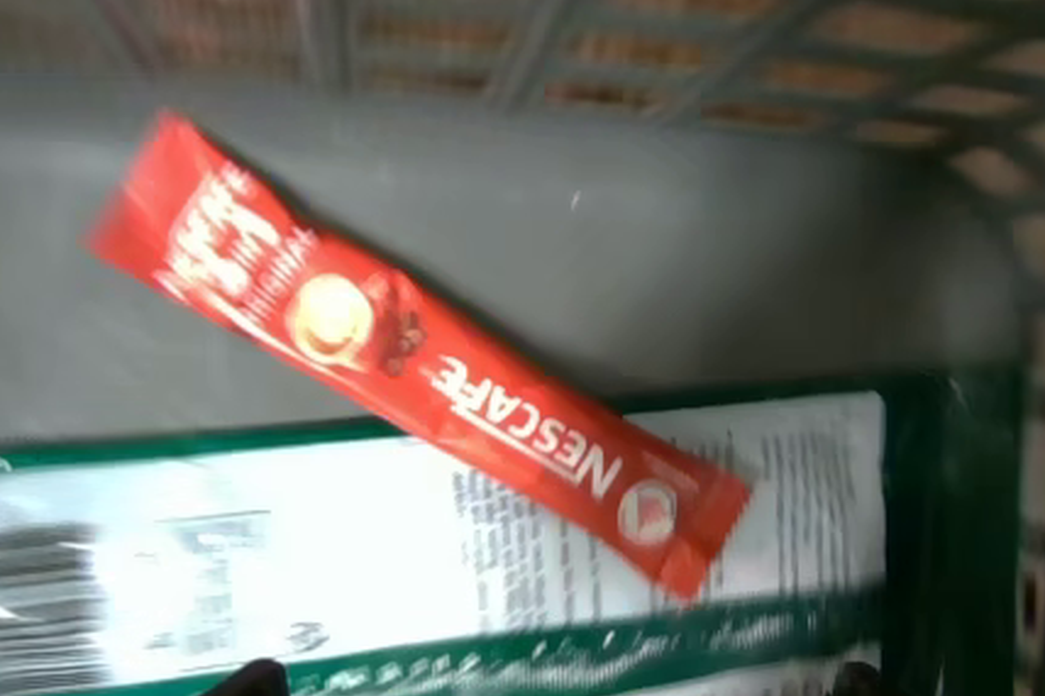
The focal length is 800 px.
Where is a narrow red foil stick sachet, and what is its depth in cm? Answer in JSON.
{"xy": [194, 230], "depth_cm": 17.1}
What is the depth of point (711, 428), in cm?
20.1
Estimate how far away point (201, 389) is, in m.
0.178
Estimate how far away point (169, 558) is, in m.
0.177
